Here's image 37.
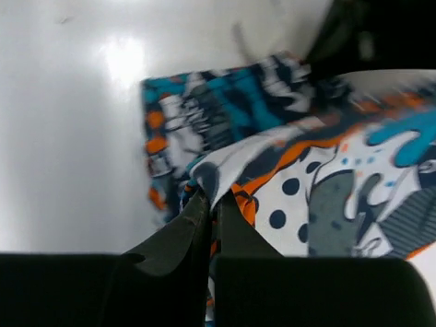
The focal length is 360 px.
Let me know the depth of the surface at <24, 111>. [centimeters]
Around 25.9 cm
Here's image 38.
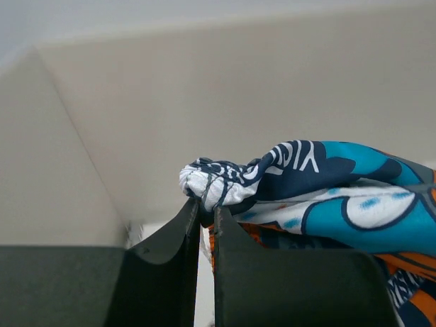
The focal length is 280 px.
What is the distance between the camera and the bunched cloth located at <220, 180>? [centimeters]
Around 12.8 cm
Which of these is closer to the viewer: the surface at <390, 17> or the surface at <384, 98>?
The surface at <390, 17>
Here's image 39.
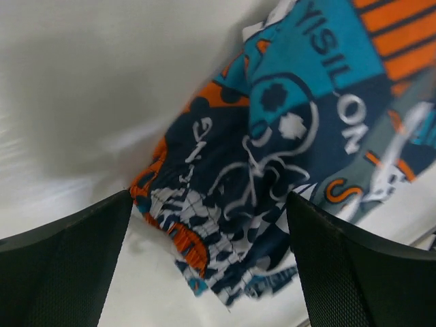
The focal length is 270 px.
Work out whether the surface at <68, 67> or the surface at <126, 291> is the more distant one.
The surface at <126, 291>
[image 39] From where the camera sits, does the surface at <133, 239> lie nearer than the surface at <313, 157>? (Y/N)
N
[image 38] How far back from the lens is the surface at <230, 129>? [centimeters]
Around 64.9 cm
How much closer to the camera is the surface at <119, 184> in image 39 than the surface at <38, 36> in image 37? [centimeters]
8.5 cm
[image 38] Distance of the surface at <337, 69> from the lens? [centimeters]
Around 56.5 cm
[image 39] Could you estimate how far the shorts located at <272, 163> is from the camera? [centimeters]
Around 14.1 cm
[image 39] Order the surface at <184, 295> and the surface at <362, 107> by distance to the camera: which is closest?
The surface at <362, 107>
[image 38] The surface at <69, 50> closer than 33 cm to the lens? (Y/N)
N
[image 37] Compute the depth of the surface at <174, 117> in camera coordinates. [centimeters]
Around 28.2 cm
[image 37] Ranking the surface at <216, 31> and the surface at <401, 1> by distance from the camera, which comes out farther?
The surface at <216, 31>
